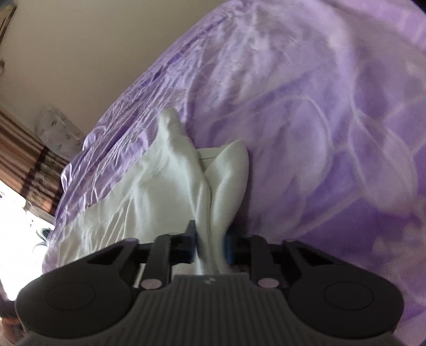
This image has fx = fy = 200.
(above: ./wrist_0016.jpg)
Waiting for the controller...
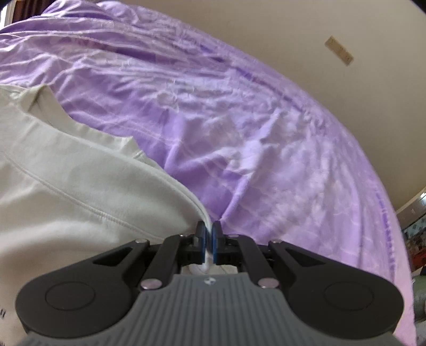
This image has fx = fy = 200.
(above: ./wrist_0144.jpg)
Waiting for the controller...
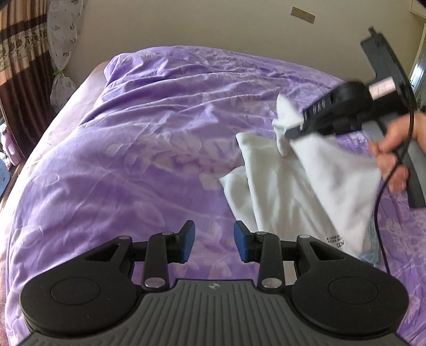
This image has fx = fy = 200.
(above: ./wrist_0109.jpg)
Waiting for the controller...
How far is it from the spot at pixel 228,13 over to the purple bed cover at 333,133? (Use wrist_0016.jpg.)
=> 0.593m
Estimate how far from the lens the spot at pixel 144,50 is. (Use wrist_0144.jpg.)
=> 0.357m
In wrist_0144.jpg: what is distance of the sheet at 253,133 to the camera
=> 0.343m
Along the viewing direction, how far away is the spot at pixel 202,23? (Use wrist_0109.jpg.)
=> 1.221m
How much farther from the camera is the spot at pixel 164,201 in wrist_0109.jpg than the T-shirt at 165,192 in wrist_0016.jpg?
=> 0.065m
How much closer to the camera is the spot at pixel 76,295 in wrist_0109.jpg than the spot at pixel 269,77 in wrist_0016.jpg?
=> 0.141m
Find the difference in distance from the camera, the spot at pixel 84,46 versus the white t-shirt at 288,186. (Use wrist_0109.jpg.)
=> 0.797m
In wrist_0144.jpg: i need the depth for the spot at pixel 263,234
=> 0.223m
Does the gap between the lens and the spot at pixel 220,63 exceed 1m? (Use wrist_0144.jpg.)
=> no
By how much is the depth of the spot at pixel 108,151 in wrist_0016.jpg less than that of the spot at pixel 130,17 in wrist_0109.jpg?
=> 0.558m
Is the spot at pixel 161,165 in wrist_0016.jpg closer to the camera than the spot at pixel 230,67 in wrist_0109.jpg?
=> yes
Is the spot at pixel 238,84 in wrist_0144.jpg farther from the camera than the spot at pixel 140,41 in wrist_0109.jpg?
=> no
